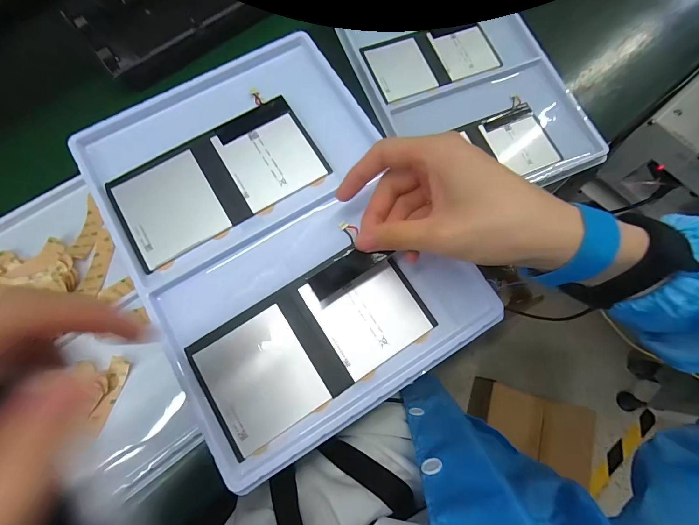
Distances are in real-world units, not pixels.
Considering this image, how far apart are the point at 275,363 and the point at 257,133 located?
20.0 cm

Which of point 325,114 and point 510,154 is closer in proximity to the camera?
point 325,114

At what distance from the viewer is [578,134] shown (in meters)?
0.408

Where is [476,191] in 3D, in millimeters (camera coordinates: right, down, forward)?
(74, -42, 186)

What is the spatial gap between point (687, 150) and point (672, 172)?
0.170ft

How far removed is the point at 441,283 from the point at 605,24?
2.881ft

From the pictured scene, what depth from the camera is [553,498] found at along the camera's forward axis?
264 mm

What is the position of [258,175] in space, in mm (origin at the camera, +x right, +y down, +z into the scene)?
(-80, -76, 278)

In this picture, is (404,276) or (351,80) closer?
(404,276)

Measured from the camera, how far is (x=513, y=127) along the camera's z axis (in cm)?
41.3

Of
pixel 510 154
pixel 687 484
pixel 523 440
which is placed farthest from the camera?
pixel 523 440

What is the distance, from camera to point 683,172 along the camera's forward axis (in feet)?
1.641

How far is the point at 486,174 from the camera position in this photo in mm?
188

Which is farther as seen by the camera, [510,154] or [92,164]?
[510,154]

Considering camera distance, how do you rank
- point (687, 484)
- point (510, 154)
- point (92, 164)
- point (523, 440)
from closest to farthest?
point (687, 484) → point (92, 164) → point (510, 154) → point (523, 440)

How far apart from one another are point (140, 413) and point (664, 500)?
0.449 meters

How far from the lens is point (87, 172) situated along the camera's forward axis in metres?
0.270

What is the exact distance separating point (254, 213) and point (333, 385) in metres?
0.154

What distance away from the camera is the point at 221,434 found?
0.228 m

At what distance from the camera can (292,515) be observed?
34.1 cm

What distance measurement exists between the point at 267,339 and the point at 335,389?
0.064 metres

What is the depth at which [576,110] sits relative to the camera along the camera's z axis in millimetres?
414

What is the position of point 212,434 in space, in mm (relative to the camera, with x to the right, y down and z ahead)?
(-98, 122, 226)
